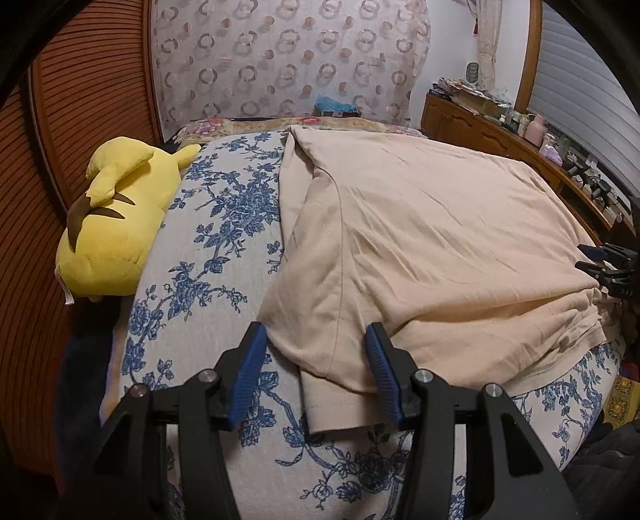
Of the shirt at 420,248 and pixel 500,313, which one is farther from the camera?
the shirt at 420,248
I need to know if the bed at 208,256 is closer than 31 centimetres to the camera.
yes
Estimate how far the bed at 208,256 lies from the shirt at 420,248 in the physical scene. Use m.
~0.150 metres
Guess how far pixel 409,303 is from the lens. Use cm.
~12.5 centimetres
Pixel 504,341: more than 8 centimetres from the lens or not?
yes
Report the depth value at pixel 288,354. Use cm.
~11.4 centimetres
